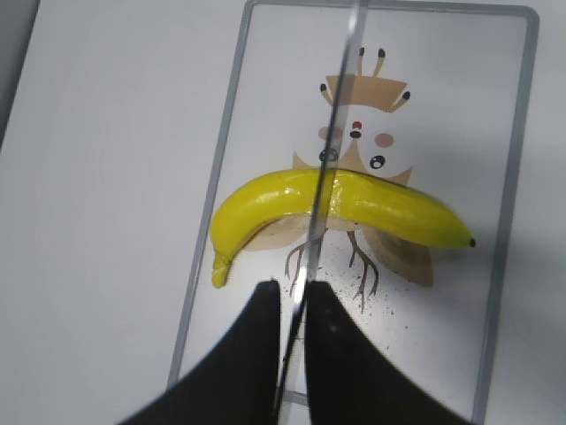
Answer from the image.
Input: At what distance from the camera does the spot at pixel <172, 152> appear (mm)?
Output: 361 millimetres
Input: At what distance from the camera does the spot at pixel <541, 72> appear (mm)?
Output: 300 millimetres
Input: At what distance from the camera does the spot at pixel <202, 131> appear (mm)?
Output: 356 millimetres
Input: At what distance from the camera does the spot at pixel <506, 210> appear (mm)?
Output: 296 millimetres
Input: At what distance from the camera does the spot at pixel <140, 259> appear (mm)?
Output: 360 millimetres
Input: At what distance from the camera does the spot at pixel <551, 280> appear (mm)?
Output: 289 millimetres
